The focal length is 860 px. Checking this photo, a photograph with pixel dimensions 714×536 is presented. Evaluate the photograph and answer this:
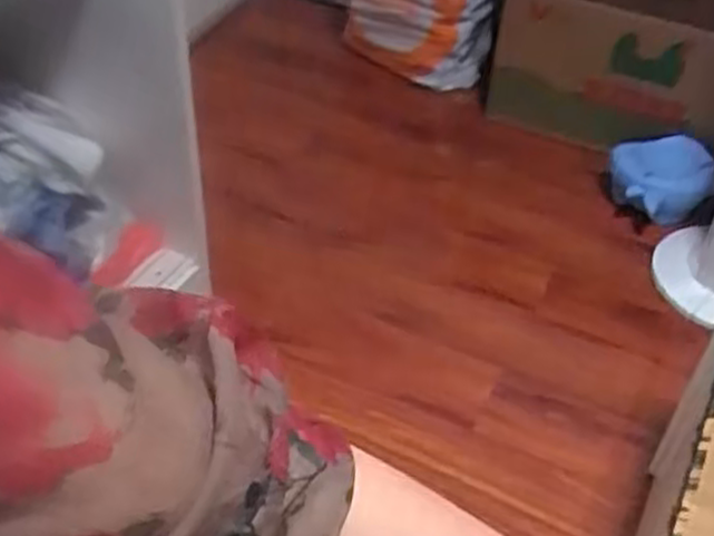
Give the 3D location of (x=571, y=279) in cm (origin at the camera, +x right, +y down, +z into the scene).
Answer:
(39.7, 2.1, 157.0)

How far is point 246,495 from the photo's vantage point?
0.286m

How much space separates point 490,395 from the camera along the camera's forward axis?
1.339 m

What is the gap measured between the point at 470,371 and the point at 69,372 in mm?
1181

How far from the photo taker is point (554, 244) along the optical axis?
5.427 feet

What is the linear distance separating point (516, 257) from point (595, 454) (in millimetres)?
484

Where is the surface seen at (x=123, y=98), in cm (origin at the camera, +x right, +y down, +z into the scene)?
(-34.9, -25.2, 130.2)

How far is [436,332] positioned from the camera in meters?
1.432

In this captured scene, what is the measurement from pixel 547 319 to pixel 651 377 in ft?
0.644

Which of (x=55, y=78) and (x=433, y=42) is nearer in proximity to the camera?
(x=55, y=78)

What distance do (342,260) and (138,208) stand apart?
14.53 inches

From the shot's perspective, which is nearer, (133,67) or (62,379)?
(62,379)

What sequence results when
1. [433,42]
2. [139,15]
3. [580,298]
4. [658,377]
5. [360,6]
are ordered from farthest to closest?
[360,6], [433,42], [580,298], [658,377], [139,15]

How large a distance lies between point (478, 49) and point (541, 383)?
2.632ft

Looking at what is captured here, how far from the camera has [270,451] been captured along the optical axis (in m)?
0.297

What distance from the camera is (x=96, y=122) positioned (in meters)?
1.327

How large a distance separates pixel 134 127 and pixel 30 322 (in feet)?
3.674

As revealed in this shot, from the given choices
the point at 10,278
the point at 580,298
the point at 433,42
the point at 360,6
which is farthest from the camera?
the point at 360,6

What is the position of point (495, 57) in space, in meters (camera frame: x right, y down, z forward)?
(0.292, -0.444, 1.819)

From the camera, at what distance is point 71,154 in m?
1.359

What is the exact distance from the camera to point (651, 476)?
1214mm

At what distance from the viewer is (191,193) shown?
134.3 cm

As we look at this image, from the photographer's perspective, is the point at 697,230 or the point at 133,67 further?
the point at 697,230
